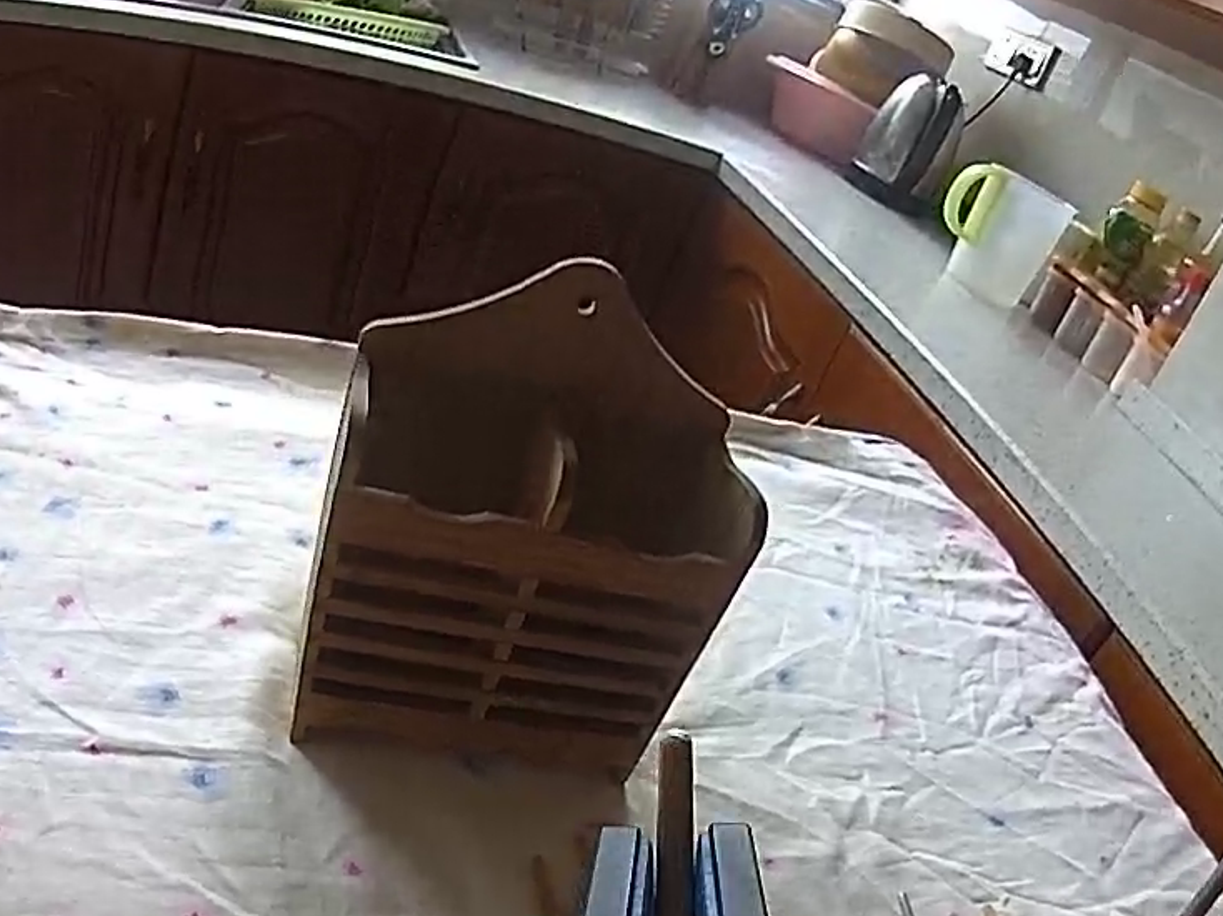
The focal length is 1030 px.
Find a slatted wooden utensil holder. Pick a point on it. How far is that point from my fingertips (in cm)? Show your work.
Where the fingertips would meet: at (659, 863), depth ≈ 13.1 cm
Slatted wooden utensil holder: at (540, 513), depth ≈ 34.0 cm
Ahead = object depth − fingertip depth = 34.0 − 13.1 = 20.9 cm
Right of the fingertips ≈ -4.0 cm
Down from the fingertips ≈ -6.2 cm
Distance = √(ahead² + right² + down²) = √(20.9² + (-4.0)² + (-6.2)²) = 22.2 cm
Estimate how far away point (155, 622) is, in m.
0.387
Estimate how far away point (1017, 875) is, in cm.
47.3
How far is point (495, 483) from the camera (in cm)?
38.4
